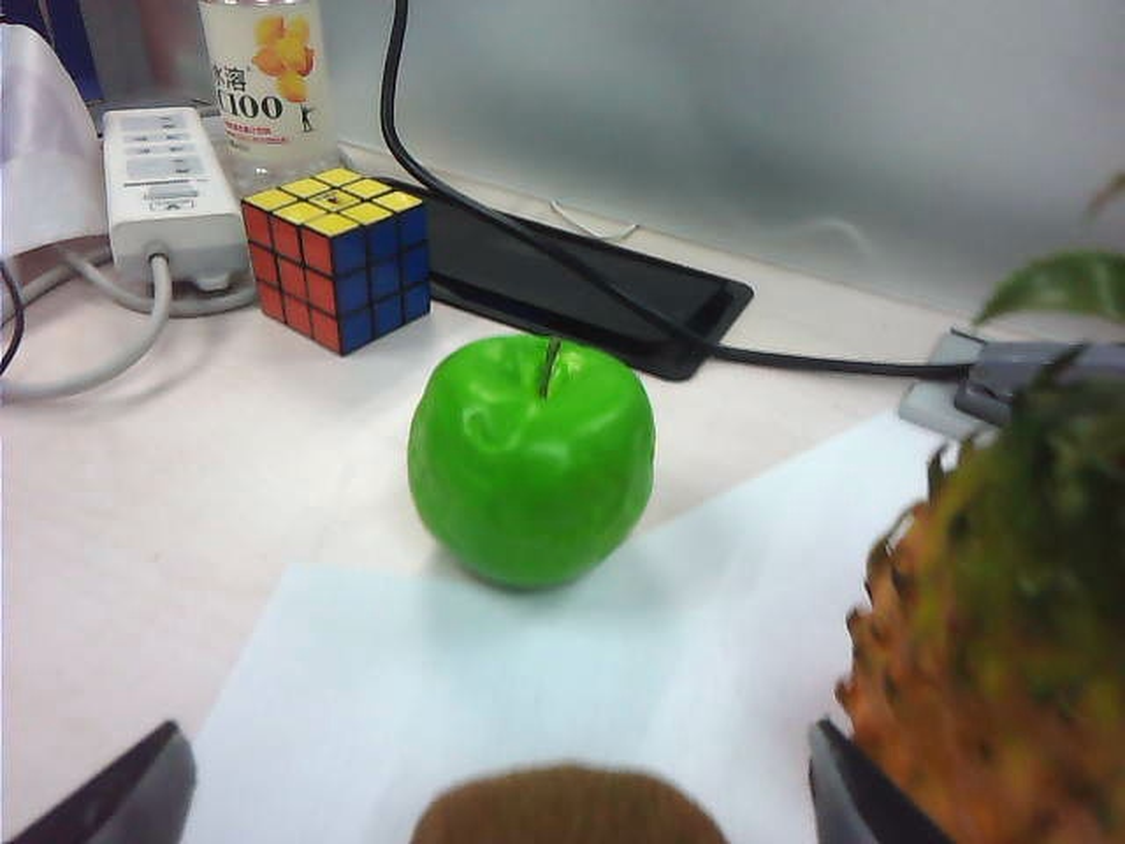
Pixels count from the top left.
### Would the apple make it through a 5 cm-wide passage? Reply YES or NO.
NO.

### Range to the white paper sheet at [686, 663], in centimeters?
Around 24.2 cm.

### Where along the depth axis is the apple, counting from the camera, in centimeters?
Around 22.1 cm.

